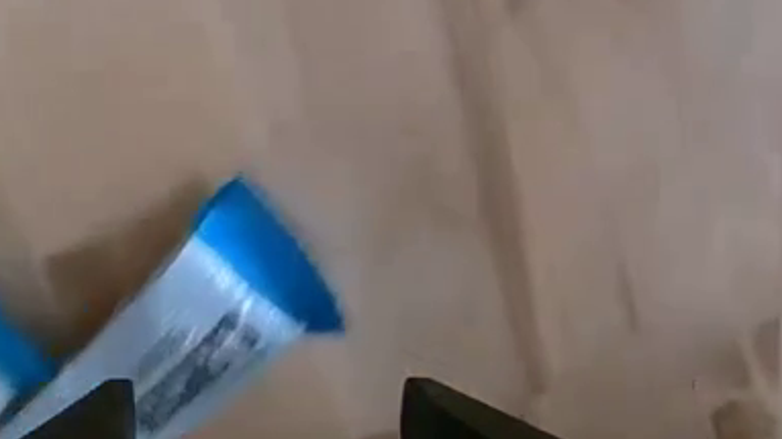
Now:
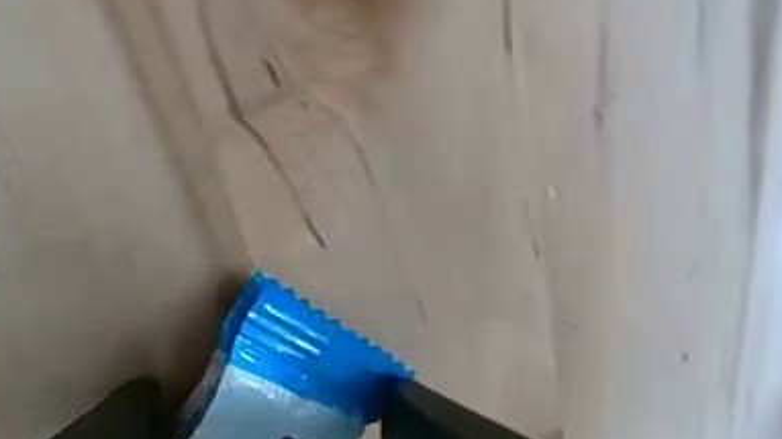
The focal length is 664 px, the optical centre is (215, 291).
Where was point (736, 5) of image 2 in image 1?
out of view
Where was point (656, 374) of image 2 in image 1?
out of view
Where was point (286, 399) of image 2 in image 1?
moved
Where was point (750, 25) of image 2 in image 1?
out of view
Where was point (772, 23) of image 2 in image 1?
out of view
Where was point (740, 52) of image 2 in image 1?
out of view
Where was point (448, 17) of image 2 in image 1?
out of view
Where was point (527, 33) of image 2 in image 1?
out of view
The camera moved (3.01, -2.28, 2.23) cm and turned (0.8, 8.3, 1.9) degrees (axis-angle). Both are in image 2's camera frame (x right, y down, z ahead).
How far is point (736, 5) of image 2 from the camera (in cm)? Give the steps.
Match in image 1: out of view, so can't triangulate
Depth by eye: about 8.8 cm
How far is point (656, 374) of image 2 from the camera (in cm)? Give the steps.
Match in image 1: out of view, so can't triangulate
Depth by eye: about 11.6 cm
